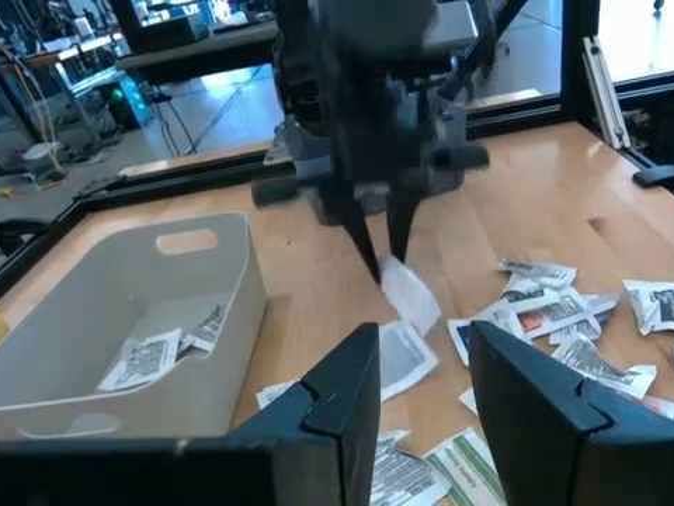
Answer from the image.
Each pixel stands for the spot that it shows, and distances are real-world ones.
the point at (87, 75) to the point at (600, 367) dist ... 5.00m.
farther one between the point at (600, 367) and the point at (170, 201) ... The point at (170, 201).
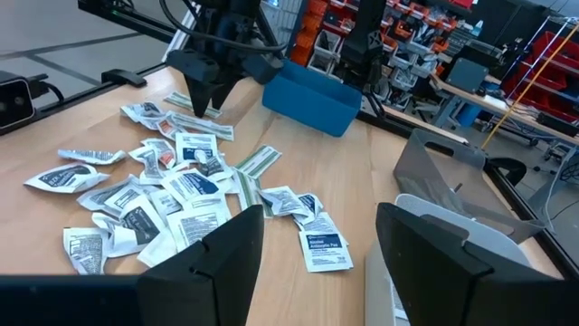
the point at (411, 142) to the point at (403, 52) dist ... 1.79m.
farther one between the point at (403, 52) and the point at (267, 160) ... The point at (403, 52).
